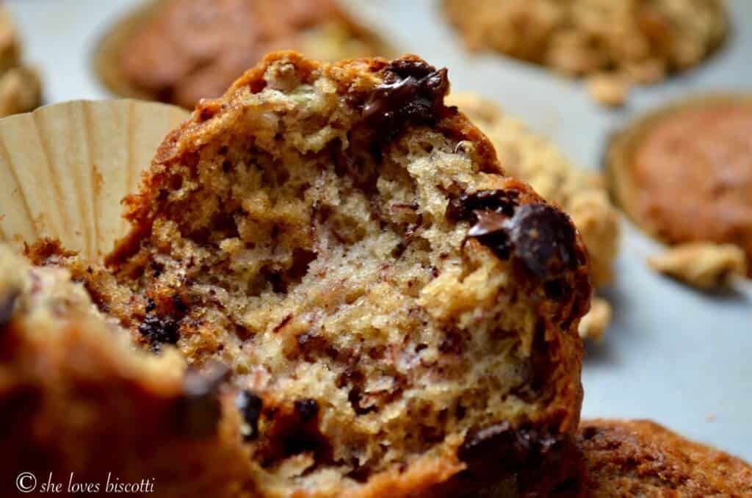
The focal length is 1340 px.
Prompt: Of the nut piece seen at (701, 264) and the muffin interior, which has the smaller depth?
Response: muffin interior

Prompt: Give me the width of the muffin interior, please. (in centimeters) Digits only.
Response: 6.2

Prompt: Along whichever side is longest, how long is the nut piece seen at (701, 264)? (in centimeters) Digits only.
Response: 1.9

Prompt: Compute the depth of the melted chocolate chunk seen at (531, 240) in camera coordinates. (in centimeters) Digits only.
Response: 15.7

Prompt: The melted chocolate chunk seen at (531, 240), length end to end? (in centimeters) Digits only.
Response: 1.4

